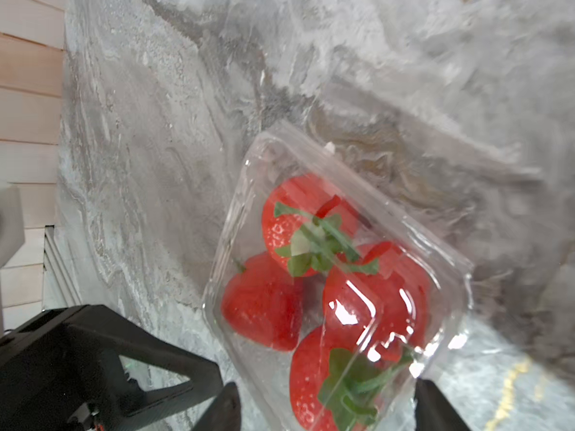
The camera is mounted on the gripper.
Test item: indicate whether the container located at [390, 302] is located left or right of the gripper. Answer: right
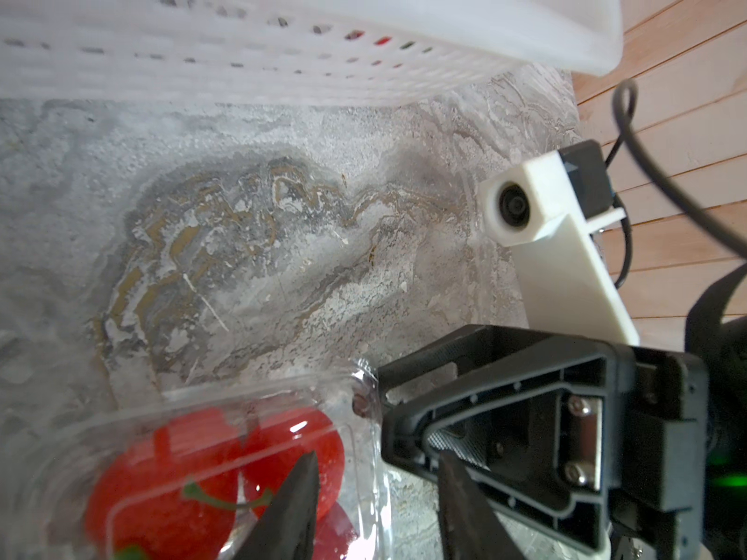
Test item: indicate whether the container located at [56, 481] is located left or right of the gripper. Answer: left
